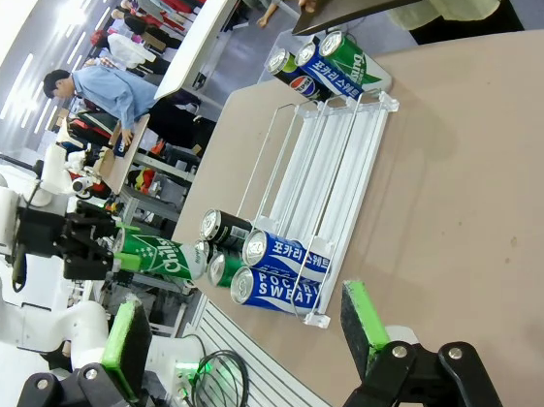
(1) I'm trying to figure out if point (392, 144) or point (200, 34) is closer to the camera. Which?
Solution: The closer one is point (392, 144).
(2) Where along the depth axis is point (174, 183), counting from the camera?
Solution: Looks like 149.6 inches.
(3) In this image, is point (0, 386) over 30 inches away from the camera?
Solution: Yes
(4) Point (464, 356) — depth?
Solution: Maybe 3.5 inches.
